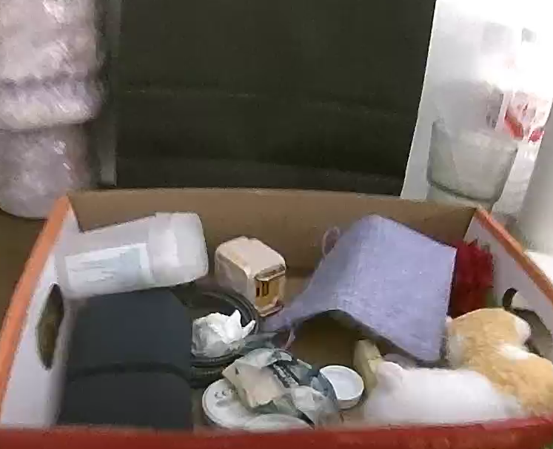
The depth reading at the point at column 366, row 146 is 0.474 m.
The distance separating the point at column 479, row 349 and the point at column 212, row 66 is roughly 0.295 m.
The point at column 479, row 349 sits 0.303 m from the camera.
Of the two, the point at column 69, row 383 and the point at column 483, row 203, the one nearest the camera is the point at column 69, row 383.
